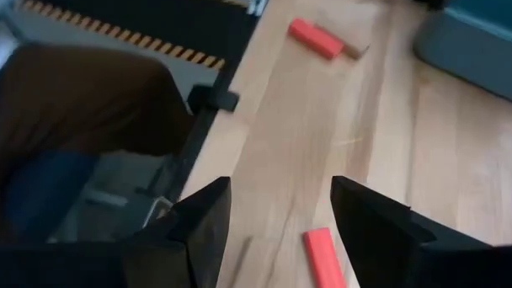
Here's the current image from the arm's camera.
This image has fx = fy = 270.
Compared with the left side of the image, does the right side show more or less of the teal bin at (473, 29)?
more

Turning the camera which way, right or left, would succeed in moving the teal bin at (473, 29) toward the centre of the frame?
right

